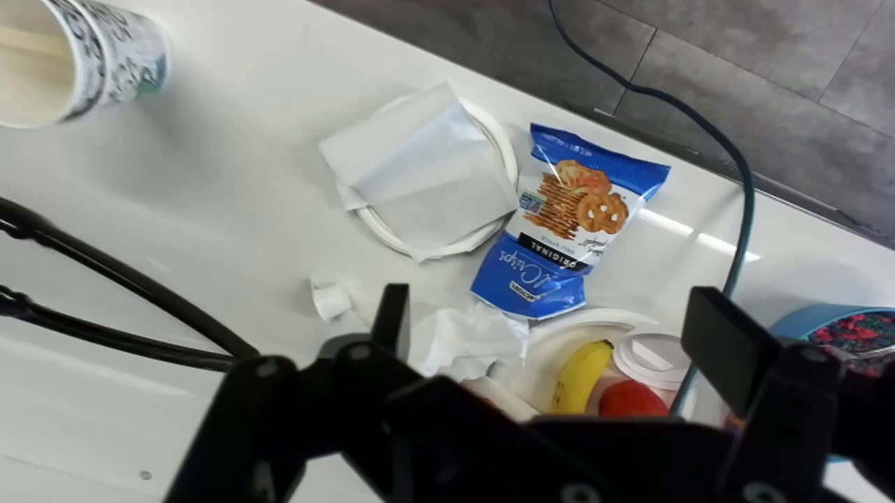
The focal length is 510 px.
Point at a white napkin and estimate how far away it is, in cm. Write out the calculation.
Position in the image: (426, 175)
Edges: (357, 208), (490, 143)
Apparent size = sqrt((490 - 357)^2 + (208 - 143)^2) = 148 px
Physical size: about 13.3 cm
Depth = focal length * physical size / apparent size = 510 * 13.3 / 148 = 45.8 cm
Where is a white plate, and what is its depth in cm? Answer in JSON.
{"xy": [505, 142], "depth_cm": 45.8}
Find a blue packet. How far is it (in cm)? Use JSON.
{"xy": [563, 216], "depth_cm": 44.4}
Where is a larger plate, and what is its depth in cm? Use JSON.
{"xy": [594, 317], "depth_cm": 50.7}
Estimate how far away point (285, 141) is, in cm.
46.3
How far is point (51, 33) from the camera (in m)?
0.33
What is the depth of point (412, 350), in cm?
50.3
